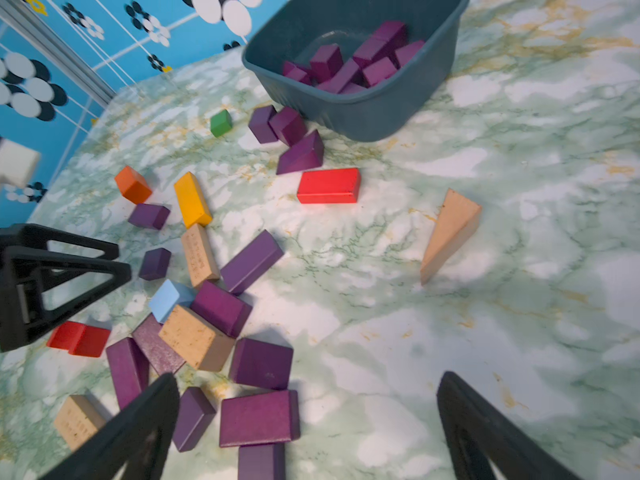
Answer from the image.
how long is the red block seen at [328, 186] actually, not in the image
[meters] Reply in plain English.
I make the red block seen at [328, 186] about 0.061 meters.

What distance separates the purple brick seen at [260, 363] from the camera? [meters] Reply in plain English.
The camera is 0.202 meters from the purple brick seen at [260, 363].

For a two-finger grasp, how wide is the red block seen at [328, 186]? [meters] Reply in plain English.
It's about 0.033 meters across.

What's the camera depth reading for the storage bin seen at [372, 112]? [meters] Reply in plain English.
Maybe 0.240 meters.

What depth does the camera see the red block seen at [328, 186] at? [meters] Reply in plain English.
It's 0.258 meters away.

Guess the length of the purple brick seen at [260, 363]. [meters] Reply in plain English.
I'd put the purple brick seen at [260, 363] at 0.045 meters.

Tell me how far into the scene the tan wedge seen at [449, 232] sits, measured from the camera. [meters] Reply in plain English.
Roughly 0.182 meters.

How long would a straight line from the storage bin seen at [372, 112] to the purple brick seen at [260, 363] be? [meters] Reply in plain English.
About 0.218 meters.

